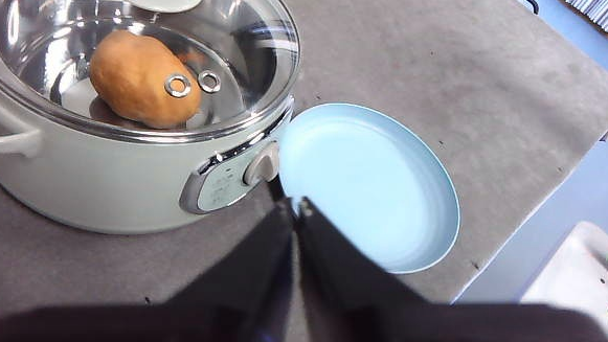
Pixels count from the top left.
Turning the photo 90 degrees so its right edge becomes the bottom, would the lid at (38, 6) be below or above the gripper?
above
If the camera swivels sideways, in which direction, left or right, is the orange-brown potato lost before it is ever centred?
right
To put the lid dead centre, is aiming the camera a bit more to the right the correct fix?
no
If this image were displayed mirrored, would the orange-brown potato show up on the left or right half?
right
